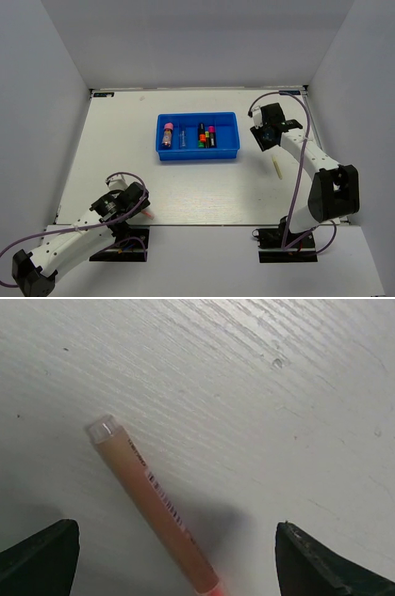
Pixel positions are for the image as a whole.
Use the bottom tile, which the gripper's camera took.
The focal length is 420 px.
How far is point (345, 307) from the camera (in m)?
0.15
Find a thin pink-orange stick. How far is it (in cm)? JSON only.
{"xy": [172, 529], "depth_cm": 16.2}
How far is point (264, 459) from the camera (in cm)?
16.9
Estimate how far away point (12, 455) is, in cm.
15.1
